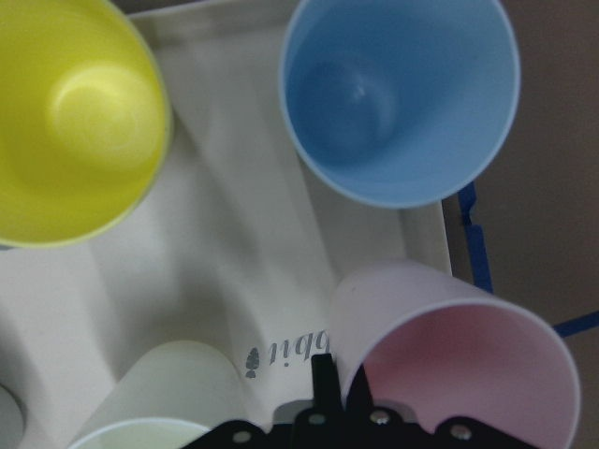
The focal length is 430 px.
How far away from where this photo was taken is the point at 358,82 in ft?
0.685

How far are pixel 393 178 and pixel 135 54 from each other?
0.121 m

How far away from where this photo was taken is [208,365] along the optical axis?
0.646 feet

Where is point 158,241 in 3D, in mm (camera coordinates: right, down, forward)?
(-71, 8, 214)

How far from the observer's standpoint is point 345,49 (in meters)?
0.196

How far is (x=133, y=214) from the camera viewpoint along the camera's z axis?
210 millimetres

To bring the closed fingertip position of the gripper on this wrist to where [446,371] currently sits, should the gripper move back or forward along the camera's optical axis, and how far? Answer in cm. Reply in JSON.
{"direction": "forward", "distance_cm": 4.7}

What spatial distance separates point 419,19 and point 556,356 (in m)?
0.134

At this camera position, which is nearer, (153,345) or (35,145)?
(35,145)

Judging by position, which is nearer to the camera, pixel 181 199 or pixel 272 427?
pixel 272 427

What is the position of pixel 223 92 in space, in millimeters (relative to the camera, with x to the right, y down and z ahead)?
(-37, -63, 203)

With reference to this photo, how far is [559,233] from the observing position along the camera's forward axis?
0.246 metres

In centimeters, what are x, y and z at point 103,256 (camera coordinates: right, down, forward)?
(-9.7, 1.5, 21.2)

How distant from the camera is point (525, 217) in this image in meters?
0.241

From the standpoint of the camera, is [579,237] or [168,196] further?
[579,237]

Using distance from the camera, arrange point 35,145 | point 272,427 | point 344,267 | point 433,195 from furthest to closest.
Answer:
point 344,267 > point 35,145 > point 433,195 > point 272,427

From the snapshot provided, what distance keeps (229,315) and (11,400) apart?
0.114m

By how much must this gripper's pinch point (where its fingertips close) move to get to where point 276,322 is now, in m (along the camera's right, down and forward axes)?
(-0.026, -0.007, 0.069)

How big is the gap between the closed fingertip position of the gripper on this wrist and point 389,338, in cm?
8.3

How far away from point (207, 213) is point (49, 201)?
6.9 cm

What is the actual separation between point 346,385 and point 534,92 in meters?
0.189

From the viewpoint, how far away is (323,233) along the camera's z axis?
0.732ft

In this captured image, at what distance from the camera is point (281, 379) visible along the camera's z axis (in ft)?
0.774

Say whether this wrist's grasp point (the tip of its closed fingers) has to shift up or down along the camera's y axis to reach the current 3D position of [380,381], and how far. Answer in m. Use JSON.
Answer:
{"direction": "down", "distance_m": 0.021}

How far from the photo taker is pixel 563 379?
15.8cm

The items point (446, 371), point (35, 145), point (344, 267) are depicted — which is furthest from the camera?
point (344, 267)
